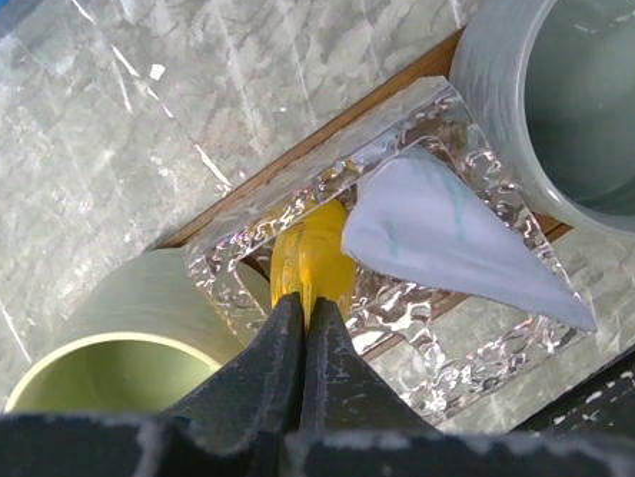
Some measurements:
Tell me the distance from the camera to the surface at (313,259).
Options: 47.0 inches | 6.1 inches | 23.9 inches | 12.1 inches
6.1 inches
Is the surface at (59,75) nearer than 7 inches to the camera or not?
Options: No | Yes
No
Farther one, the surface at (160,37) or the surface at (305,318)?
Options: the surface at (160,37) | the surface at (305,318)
the surface at (160,37)
